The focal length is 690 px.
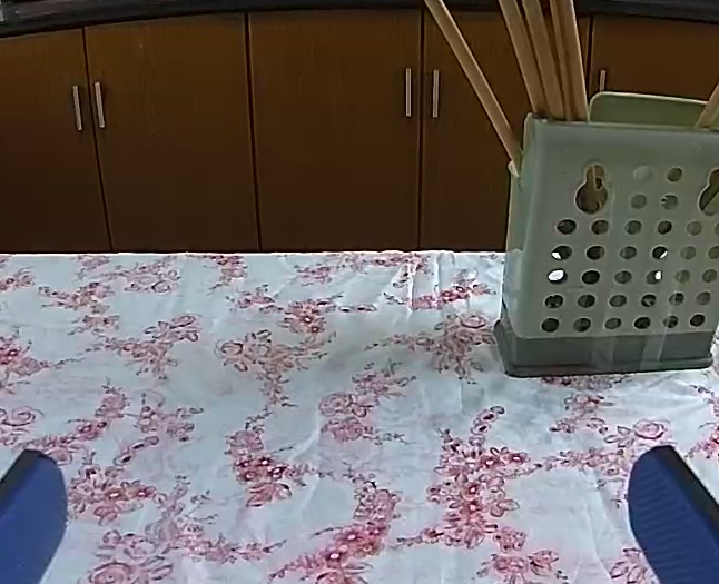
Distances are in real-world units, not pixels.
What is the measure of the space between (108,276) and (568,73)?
1.110ft

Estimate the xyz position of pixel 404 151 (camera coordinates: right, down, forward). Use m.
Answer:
(0.100, -0.308, 1.486)

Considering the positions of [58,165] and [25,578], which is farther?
[58,165]

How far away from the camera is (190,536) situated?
26.0 cm

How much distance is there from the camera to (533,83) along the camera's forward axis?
284 millimetres

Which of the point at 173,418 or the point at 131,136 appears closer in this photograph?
the point at 173,418

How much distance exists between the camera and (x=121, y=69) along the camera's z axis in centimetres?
139.4

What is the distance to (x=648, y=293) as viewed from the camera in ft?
1.111

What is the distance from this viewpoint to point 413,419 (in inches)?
12.96

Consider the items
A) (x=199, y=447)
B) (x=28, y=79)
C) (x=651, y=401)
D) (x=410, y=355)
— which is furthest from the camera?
(x=28, y=79)

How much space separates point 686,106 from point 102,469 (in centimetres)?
35.4

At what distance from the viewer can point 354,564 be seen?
9.81 inches

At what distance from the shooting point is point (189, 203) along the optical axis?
1542mm

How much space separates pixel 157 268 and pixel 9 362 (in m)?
0.140

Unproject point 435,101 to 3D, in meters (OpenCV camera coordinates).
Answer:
(0.165, -0.410, 1.432)

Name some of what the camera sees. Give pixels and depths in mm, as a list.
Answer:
- flower-printed tabletop (311, 434): 320 mm

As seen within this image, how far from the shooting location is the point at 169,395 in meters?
0.344

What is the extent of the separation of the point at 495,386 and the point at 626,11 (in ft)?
4.202
